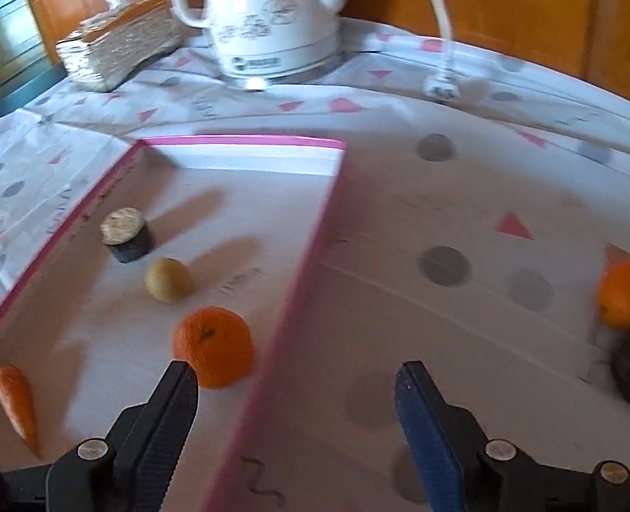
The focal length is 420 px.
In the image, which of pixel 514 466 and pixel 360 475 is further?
pixel 360 475

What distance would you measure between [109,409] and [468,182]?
27.3 centimetres

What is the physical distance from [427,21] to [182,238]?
0.37 m

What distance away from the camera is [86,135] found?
1.351ft

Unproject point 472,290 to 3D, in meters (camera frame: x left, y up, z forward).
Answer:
(-0.089, -0.019, 0.223)

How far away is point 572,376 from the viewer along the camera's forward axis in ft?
0.59

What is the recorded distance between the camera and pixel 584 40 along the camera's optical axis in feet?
1.03

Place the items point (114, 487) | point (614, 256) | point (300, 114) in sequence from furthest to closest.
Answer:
point (300, 114), point (614, 256), point (114, 487)

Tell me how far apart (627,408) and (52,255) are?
0.37 m

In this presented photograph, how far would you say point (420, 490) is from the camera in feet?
0.51

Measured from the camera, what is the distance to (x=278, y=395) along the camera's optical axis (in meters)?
0.19

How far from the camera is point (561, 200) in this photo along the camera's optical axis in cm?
26.5

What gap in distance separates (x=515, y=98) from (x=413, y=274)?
25.5cm

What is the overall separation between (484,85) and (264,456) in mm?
397

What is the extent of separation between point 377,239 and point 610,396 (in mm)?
168

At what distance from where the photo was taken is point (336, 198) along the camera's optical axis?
10.24 inches

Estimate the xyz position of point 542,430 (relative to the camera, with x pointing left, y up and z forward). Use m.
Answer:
(-0.110, -0.083, 0.165)

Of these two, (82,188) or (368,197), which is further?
(82,188)

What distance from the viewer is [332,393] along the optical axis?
19.0cm

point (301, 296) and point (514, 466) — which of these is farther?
point (301, 296)

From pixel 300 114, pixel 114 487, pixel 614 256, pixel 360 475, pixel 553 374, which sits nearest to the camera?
pixel 114 487

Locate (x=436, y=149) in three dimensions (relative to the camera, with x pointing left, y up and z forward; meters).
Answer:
(-0.095, 0.083, 0.307)

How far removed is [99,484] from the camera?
0.210ft
